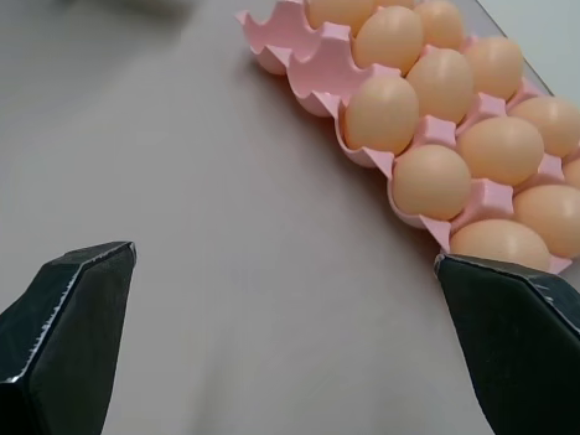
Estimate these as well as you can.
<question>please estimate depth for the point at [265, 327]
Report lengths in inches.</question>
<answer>About 8.8 inches</answer>
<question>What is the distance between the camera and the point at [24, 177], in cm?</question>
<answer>About 24.5 centimetres</answer>
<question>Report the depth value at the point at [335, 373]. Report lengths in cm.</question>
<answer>About 21.8 centimetres</answer>
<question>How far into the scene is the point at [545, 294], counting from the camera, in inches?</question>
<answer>About 2.9 inches</answer>
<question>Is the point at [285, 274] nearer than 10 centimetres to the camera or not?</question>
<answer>No</answer>
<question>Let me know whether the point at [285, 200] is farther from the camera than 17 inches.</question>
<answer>No</answer>
